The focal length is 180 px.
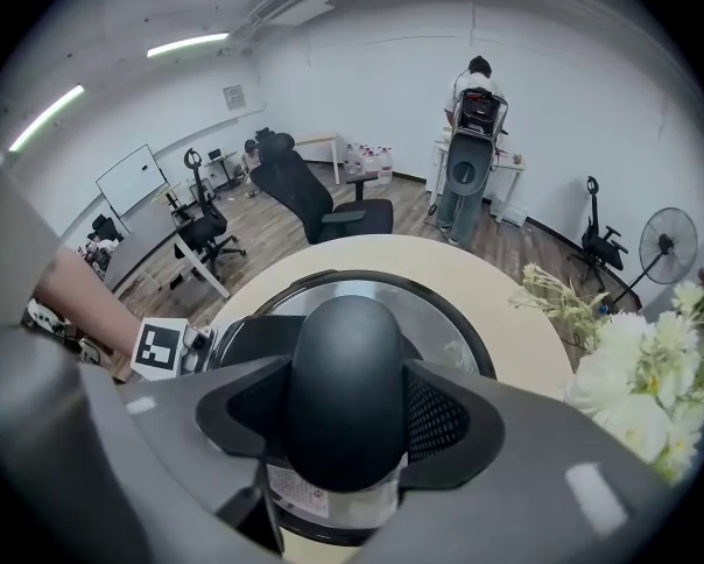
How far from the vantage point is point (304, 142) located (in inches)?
82.23

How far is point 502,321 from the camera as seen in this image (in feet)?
1.226

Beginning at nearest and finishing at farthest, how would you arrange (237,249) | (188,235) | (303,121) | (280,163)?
(280,163), (188,235), (237,249), (303,121)

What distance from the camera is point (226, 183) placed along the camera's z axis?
3431mm

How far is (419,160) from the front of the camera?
2.266 metres

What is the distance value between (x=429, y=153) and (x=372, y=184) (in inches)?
39.09

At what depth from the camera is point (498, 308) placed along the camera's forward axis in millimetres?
397

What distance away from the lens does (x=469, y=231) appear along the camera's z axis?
57.18 inches

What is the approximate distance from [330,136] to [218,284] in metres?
2.436

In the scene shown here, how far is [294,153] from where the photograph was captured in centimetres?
108.7

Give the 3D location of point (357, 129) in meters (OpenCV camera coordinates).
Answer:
(0.103, -2.599, 2.433)

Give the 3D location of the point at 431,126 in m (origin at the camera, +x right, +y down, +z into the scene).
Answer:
(1.108, -2.118, 1.801)

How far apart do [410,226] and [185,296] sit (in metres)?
2.625

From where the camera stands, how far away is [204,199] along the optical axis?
1186mm

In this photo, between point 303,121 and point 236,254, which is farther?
point 303,121

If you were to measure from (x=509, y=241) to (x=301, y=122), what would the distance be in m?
4.288

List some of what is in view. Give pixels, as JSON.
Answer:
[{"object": "lid handle", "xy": [343, 359]}]

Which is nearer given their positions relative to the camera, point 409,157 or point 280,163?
point 280,163
